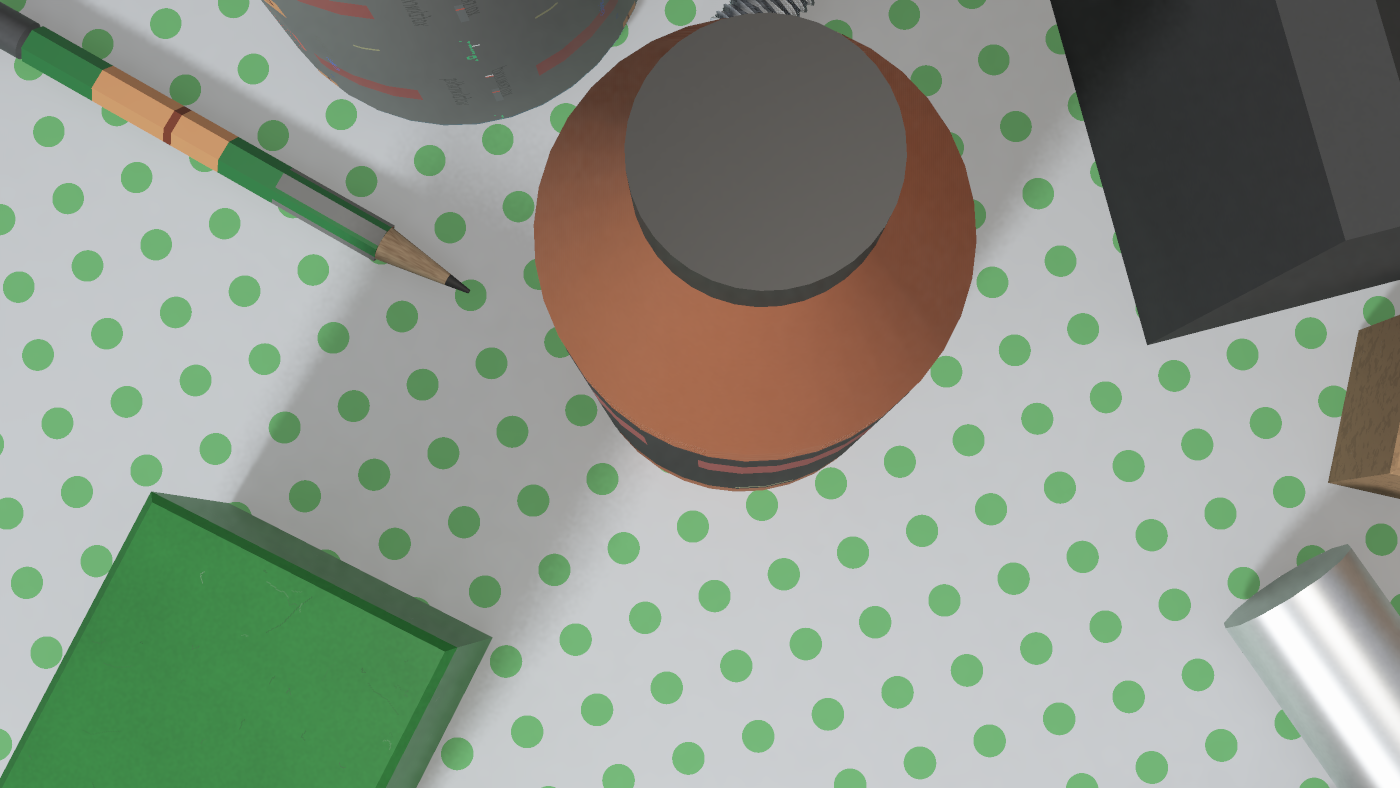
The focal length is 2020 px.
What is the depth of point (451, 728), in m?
0.377
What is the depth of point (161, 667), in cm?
32.3
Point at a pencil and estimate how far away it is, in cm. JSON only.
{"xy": [214, 146], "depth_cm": 37.9}
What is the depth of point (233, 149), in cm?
37.9
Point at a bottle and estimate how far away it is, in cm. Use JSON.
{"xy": [753, 246], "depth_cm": 21.3}
